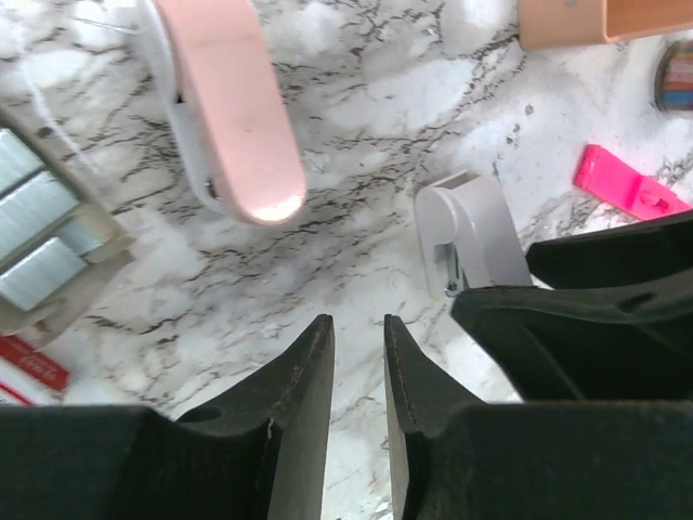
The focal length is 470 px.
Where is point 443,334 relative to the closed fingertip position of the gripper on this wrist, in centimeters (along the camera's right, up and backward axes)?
(4.7, -1.8, -9.3)

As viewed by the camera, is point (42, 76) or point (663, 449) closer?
point (663, 449)

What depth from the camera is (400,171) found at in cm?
20.0

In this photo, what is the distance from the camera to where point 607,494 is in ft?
0.095

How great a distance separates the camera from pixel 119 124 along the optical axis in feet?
0.471

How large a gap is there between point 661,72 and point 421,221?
0.664ft

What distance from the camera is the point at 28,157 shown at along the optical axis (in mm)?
129

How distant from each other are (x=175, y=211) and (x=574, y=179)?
0.716 ft

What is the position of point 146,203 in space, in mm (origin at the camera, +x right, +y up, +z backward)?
(-63, 18, -153)

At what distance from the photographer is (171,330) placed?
0.168 meters

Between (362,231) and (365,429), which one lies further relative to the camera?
(365,429)

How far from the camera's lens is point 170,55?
12.1 centimetres

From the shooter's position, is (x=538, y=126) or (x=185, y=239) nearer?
(x=185, y=239)

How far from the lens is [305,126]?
0.173 metres

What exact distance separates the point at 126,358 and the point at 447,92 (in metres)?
0.163

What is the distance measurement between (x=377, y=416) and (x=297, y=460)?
0.165m

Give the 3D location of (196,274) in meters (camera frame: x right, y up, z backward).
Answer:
(-0.052, -0.005, -0.167)

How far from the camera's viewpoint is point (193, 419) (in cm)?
7.4

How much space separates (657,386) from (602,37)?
0.139 metres

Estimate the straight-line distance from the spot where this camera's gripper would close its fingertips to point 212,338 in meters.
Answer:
0.061

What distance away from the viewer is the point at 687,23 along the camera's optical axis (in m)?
0.176

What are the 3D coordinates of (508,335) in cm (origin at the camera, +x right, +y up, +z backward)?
(5.7, -2.6, -16.0)

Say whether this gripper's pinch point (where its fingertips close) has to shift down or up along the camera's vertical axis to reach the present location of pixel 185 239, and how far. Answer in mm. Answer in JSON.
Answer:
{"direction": "up", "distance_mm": 27}

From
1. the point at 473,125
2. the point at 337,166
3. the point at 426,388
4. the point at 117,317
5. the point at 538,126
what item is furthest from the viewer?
the point at 538,126

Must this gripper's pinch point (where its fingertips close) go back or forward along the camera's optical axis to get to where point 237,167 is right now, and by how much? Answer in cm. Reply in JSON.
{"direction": "back", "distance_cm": 2.4}

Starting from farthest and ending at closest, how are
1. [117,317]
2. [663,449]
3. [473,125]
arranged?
[473,125] > [117,317] > [663,449]
